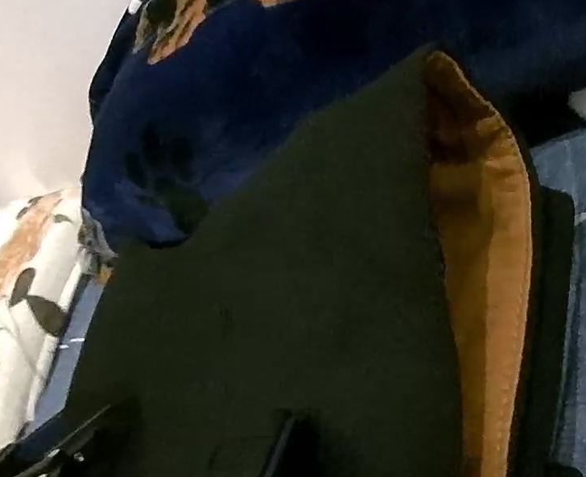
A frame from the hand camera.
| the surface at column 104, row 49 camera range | 474 mm |
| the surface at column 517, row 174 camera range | 111 mm |
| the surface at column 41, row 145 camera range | 647 mm |
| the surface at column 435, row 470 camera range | 83 mm |
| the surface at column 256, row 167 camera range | 231 mm |
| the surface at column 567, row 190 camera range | 133 mm |
